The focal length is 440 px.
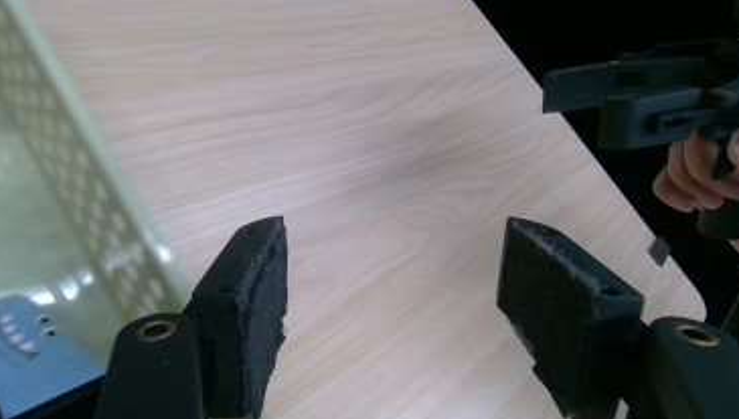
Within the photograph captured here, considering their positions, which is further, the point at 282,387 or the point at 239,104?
the point at 239,104

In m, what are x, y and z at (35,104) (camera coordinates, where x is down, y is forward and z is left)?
(-0.046, 0.189, 0.147)

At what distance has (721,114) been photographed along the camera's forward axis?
0.20m

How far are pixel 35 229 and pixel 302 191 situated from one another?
0.15m

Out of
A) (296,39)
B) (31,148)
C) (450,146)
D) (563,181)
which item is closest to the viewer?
(31,148)

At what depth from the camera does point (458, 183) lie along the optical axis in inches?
15.23

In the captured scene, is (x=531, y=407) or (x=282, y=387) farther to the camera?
(x=531, y=407)

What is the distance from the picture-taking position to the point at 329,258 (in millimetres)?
285

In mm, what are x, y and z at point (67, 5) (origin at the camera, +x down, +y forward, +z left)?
(-132, 280, 195)

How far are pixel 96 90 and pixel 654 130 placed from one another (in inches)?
11.93

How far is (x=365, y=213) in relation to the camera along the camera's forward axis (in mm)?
318

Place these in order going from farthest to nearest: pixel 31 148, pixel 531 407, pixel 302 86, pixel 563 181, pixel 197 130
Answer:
1. pixel 563 181
2. pixel 302 86
3. pixel 531 407
4. pixel 197 130
5. pixel 31 148

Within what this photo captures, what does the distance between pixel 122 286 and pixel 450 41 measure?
0.44 m

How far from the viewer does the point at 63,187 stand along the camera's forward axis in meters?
0.20

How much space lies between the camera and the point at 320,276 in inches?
10.82

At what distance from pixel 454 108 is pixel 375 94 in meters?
0.09

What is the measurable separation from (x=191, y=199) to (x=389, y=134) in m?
0.18

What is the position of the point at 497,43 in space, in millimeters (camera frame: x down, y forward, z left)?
(-208, 561, -160)

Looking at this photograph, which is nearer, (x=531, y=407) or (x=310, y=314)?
(x=310, y=314)

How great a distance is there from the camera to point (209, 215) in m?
0.26

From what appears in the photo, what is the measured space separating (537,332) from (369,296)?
0.20m

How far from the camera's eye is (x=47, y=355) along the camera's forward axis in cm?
17.1

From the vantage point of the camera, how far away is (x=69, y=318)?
0.20 metres
